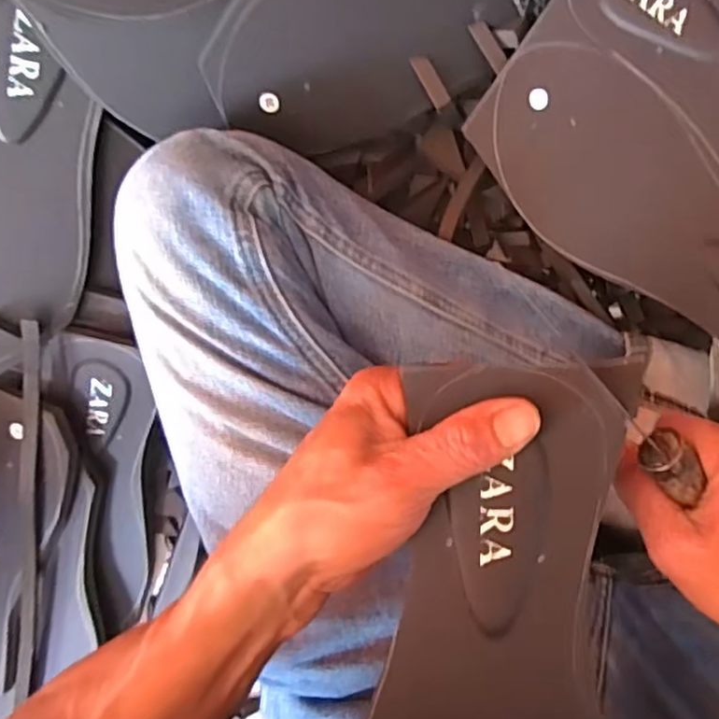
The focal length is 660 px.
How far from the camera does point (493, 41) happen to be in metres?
0.375

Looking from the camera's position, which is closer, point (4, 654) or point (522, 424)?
point (522, 424)

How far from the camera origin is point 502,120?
378 millimetres

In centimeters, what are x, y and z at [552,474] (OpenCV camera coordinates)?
(7.4, 4.3, 24.1)

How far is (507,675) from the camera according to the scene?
24.4 centimetres

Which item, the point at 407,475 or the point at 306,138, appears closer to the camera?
the point at 407,475

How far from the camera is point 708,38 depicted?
323mm

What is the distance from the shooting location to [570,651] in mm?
239

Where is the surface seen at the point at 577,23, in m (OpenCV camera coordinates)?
(0.123, -0.189, 0.349)

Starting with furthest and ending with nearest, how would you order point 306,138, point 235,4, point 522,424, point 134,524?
point 134,524
point 306,138
point 235,4
point 522,424

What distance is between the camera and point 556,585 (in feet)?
0.788

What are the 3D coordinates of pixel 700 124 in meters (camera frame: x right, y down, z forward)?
(0.189, -0.130, 0.336)

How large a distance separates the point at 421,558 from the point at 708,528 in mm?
112

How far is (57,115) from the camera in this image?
1.309ft

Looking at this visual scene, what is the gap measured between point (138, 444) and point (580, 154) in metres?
0.352

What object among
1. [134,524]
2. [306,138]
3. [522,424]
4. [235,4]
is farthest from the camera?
[134,524]

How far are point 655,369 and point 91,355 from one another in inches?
14.25

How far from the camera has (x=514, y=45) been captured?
0.374m

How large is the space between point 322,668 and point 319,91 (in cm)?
33.1

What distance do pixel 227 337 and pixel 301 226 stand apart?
0.071 m

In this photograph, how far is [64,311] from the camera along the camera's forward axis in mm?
451

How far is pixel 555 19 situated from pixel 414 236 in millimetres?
148

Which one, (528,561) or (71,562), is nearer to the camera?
(528,561)
